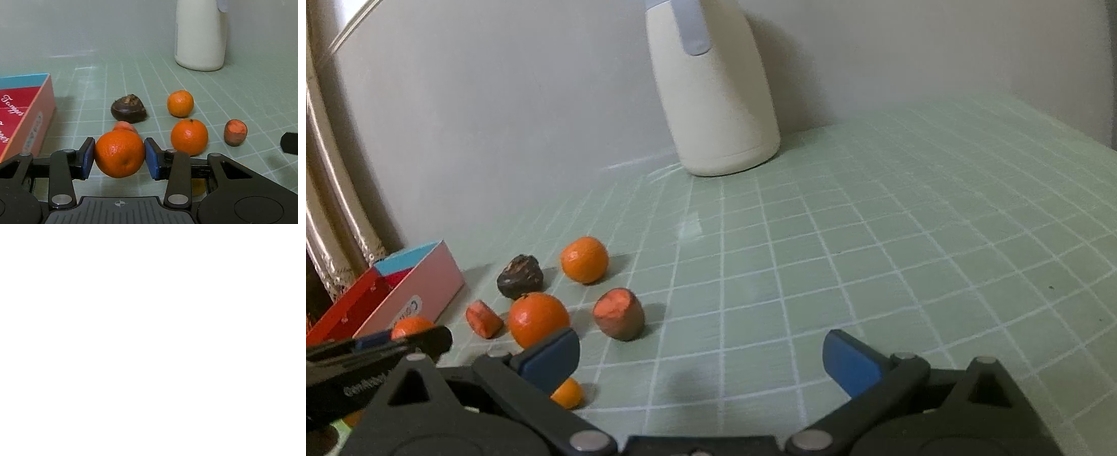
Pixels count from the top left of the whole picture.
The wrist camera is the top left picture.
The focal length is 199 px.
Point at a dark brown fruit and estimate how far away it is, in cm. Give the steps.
Pixel: (127, 108)
Opposite edges: (114, 118), (143, 103)
Apparent size = √((143 − 114)² + (118 − 103)²) = 33 px
Physical size ≈ 4.3 cm
Distance from the camera = focal length × physical size / apparent size = 199 × 4.3 / 33 = 25.9 cm
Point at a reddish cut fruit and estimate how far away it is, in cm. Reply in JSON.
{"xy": [235, 132], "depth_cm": 19.3}
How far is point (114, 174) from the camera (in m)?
0.12
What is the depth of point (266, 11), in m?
0.47
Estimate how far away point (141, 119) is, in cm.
26.5
